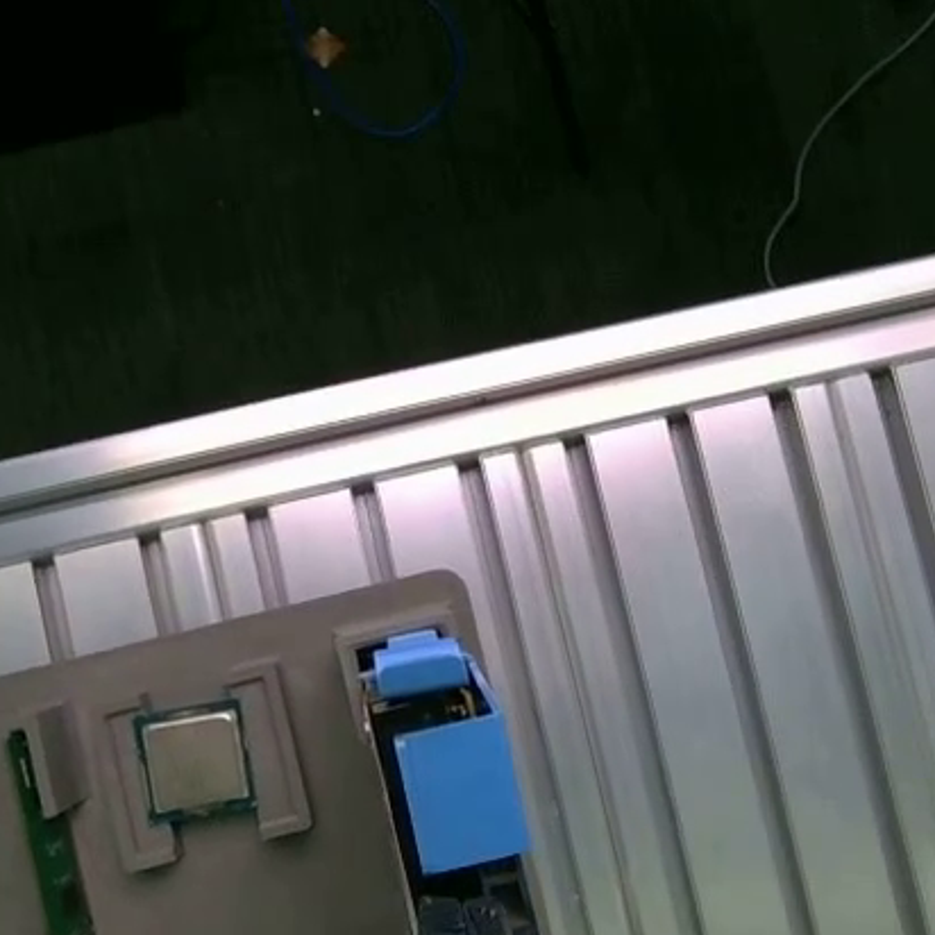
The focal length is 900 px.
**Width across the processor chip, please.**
Somewhere near 3.5 centimetres.

